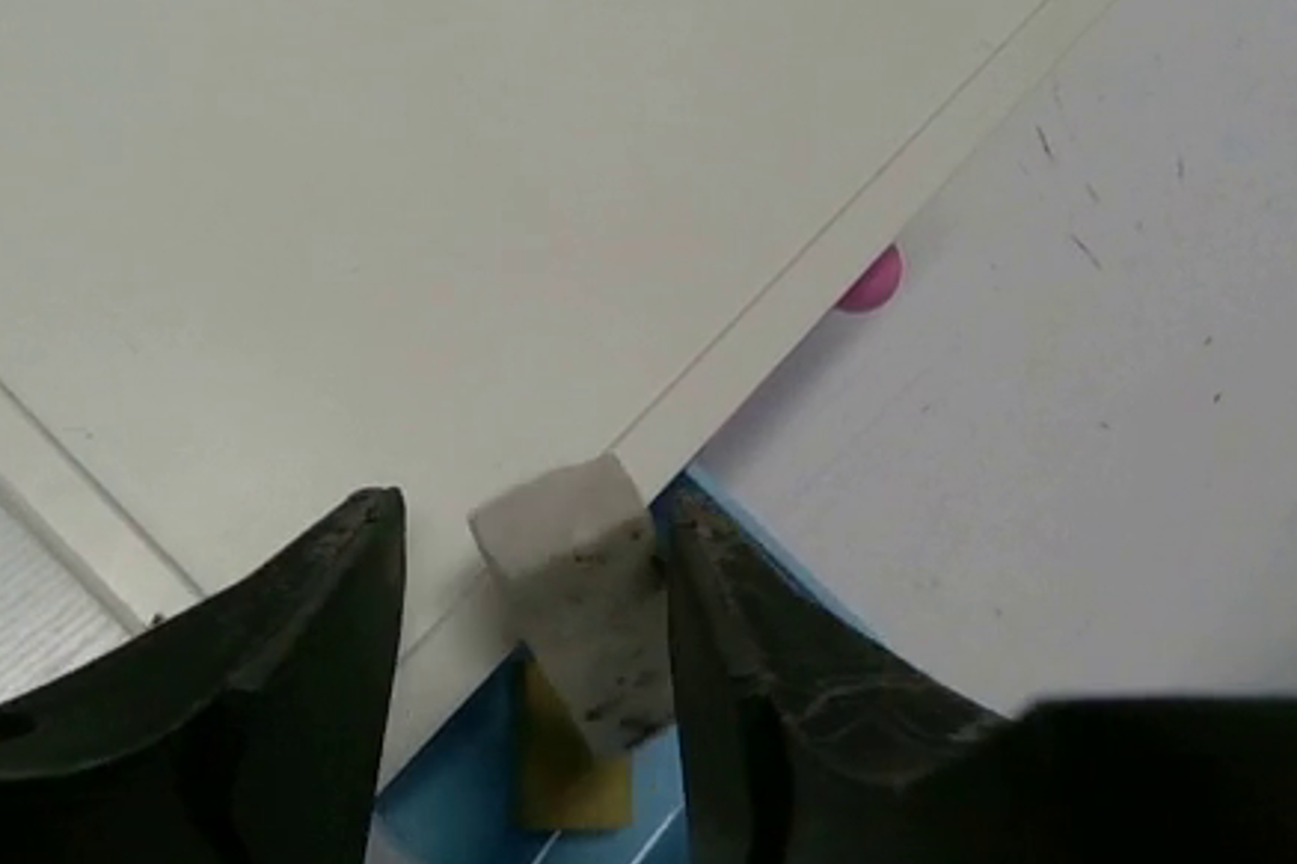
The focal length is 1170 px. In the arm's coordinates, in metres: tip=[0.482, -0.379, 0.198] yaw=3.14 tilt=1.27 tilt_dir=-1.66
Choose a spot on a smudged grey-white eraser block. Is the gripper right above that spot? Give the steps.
Smudged grey-white eraser block: pixel (568, 538)
Where the gripper would land: (532, 519)
Offset right in the image ≈ 0.004 m
Offset up in the image ≈ -0.003 m
Image right, in the arm's axes = (cos(yaw), sin(yaw)) = (cos(3.14), sin(3.14)) = (-1.000, 0.002)
Image up, in the arm's axes = (-sin(yaw), cos(yaw)) = (-0.002, -1.000)
Move = offset right × image right + offset up × image up = 0.004 × (-1.000, 0.002) + (-0.003) × (-0.002, -1.000) = (-0.004, 0.003) m
New position = tip + move = (0.482, -0.379) + (-0.004, 0.003) = (0.478, -0.376) m
Length of the move = √((-0.004)² + 0.003²) = 0.005 m
Lined up (within 0.02 m)? 0.005 < 0.02, so yes
